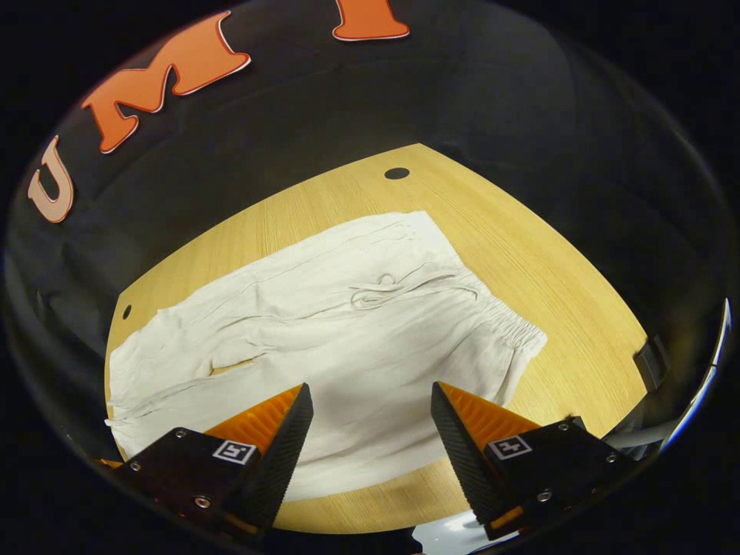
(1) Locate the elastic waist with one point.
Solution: 514,331
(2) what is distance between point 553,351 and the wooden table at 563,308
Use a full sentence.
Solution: The real-world distance between point 553,351 and the wooden table at 563,308 is approximately 67 mm.
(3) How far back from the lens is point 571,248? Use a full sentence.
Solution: Point 571,248 has a depth from the camera of 279 mm.
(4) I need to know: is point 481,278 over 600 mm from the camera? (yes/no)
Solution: no
